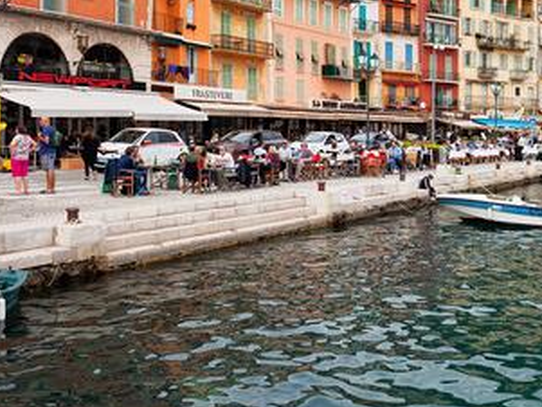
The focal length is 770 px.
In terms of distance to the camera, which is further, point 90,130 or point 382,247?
point 90,130

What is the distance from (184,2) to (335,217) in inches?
501

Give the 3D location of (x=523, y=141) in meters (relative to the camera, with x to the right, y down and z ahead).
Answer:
(13.34, -3.27, 39.73)

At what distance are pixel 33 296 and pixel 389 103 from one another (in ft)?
112

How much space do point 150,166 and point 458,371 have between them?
1056 centimetres

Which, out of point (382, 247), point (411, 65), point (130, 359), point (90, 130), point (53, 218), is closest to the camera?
point (130, 359)

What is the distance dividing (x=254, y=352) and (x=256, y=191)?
30.4 ft

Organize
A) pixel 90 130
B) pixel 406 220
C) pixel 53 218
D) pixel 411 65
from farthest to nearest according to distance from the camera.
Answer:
pixel 411 65 → pixel 90 130 → pixel 406 220 → pixel 53 218

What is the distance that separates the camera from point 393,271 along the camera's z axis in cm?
1190

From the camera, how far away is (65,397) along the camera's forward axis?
6239mm

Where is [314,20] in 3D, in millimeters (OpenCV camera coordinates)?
(1981, -8382, 34740)

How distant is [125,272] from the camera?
10924 millimetres

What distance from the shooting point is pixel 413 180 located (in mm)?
21528

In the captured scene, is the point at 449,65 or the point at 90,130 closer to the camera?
the point at 90,130

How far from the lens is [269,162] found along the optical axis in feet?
60.2

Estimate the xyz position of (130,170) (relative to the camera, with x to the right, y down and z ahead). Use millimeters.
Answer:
(-2606, -642, 14661)

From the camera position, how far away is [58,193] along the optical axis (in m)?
14.3

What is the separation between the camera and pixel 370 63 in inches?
1560

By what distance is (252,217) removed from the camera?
14.4 m

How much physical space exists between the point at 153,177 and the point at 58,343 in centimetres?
991

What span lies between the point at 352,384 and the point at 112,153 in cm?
1129

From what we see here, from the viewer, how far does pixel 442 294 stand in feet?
33.6

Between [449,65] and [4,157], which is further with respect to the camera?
[449,65]
